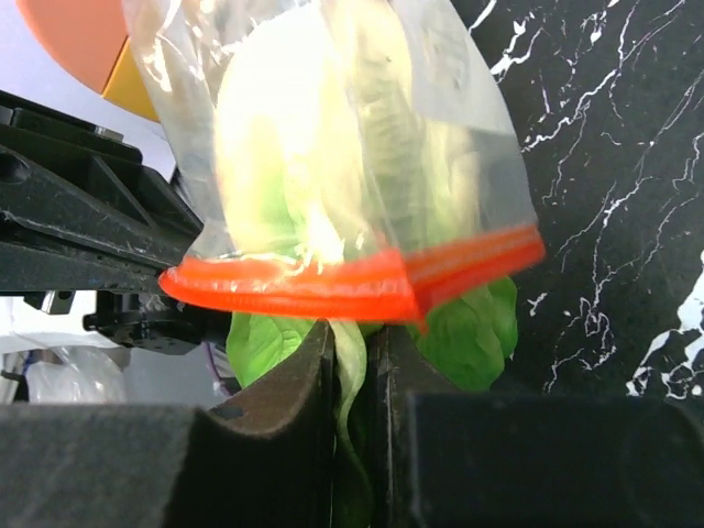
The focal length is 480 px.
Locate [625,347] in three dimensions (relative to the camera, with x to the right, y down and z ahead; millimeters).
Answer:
(142, 43, 236)

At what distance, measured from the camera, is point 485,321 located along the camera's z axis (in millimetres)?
164

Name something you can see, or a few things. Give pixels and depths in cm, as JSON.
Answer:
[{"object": "zipper", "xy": [337, 288], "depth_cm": 11.2}]

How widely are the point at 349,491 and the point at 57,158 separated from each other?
0.15 m

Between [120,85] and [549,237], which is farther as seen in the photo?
[120,85]

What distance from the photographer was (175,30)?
0.16 metres

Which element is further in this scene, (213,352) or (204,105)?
(213,352)

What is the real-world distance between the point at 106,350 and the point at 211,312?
15.68 inches

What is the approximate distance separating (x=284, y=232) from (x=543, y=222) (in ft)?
0.66

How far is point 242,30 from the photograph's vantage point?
0.14 meters

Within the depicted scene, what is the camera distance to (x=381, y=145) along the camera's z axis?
0.13m

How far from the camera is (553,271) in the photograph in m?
0.27

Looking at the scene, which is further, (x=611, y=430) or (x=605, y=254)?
(x=605, y=254)

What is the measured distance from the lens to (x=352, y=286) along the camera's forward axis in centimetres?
11.0

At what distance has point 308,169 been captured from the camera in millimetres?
124

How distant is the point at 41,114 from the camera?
7.16 inches

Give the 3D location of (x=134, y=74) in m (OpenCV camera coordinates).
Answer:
(-0.166, -0.146, 0.377)

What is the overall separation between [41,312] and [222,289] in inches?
13.10
